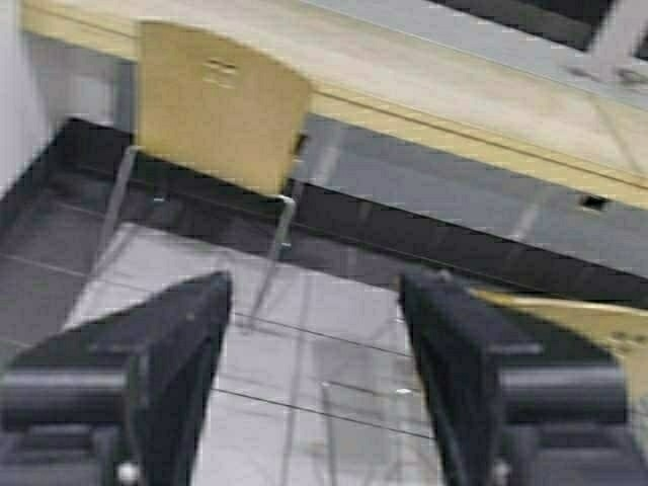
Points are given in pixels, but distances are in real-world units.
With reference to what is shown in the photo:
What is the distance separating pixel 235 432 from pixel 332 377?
33.2 cm

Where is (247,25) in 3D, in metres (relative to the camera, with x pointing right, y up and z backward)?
(-0.194, 0.600, -1.695)

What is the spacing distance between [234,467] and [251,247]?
0.797 metres

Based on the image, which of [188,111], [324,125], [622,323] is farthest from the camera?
[324,125]

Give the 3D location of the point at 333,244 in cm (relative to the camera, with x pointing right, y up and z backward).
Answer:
(3.1, 6.4, -228.4)

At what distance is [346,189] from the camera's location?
2.205 meters

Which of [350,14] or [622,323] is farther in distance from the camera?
[350,14]

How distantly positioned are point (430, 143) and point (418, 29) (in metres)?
0.654

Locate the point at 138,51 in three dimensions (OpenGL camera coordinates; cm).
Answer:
(-39.5, 45.1, -142.4)

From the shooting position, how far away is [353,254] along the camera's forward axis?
2272 millimetres

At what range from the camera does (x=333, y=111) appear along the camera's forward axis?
5.212ft

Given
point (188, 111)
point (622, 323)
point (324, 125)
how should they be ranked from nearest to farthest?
point (622, 323) → point (188, 111) → point (324, 125)

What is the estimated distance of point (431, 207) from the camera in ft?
7.368

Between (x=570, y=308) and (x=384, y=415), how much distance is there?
2.859 ft

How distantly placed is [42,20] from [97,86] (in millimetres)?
509

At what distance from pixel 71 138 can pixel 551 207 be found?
157.8cm

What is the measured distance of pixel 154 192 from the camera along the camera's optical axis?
2210 mm

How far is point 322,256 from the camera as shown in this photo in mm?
2213

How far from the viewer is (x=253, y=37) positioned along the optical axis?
5.379 feet

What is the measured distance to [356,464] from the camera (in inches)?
64.43

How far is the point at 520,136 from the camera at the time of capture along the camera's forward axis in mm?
1621

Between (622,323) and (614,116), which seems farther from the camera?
(614,116)

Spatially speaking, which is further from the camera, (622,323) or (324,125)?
(324,125)
